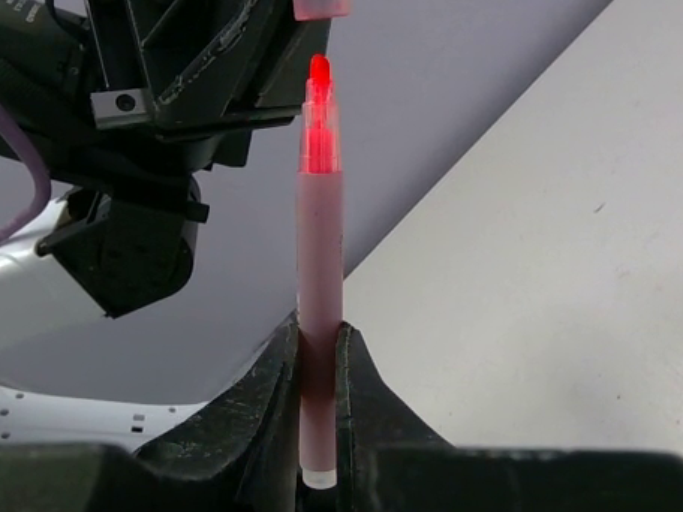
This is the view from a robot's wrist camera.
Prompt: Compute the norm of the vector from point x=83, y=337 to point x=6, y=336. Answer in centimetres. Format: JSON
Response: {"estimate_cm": 40.4}

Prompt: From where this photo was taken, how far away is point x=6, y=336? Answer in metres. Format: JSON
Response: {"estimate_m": 0.329}

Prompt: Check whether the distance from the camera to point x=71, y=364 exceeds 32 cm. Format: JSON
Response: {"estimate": true}

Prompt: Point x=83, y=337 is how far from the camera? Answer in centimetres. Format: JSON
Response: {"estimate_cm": 71.0}

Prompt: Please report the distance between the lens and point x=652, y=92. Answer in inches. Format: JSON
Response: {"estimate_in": 21.9}

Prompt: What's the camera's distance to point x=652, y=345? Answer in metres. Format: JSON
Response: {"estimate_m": 0.420}

